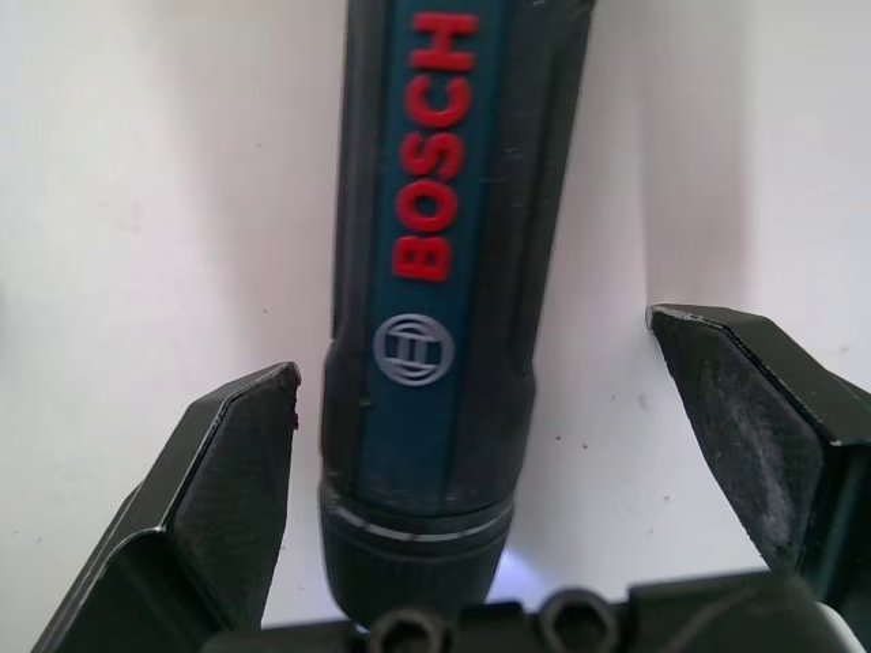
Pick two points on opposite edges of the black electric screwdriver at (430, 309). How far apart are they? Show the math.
True size ≈ 3.1 cm
Opposite edges: (333, 303), (537, 316)
Apparent size = √((537 − 333)² + (316 − 303)²) = 204 px
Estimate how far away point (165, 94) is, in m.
0.099
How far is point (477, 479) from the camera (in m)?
0.086
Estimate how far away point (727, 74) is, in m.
0.087
